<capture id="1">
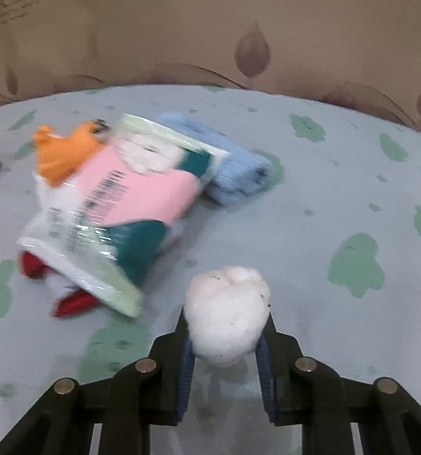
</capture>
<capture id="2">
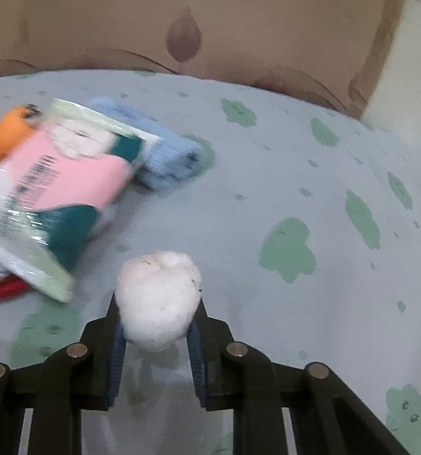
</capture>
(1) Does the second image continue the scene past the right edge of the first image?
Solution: yes
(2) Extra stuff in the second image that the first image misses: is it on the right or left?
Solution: right
